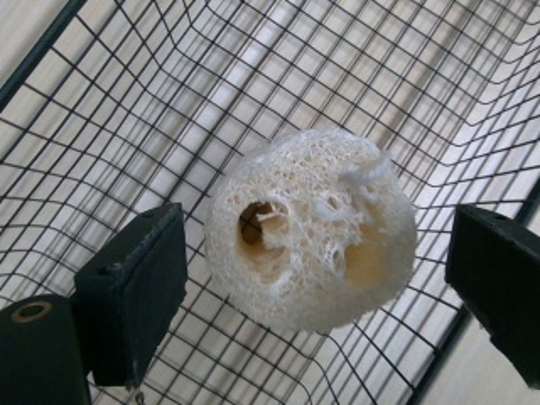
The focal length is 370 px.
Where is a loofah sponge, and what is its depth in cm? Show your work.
Pixel: (311, 230)
Endpoints: (215, 278), (399, 189)
Size in the image = sqrt((399 - 215)^2 + (278 - 189)^2) = 204 px
Real size: about 5.7 cm
Depth = focal length * real size / size in the image = 370 * 5.7 / 204 = 10.3 cm
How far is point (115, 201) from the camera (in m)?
0.177
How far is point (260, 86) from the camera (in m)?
0.184
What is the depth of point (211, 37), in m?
0.183
